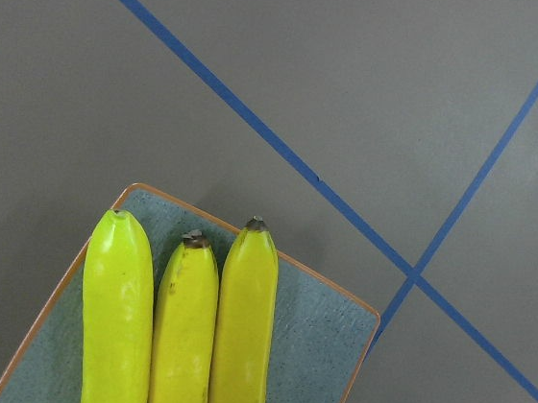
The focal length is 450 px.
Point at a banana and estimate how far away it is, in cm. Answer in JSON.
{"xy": [185, 308], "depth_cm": 27.5}
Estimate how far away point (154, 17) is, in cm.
34.5
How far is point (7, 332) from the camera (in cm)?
30.4
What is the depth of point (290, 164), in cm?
38.4
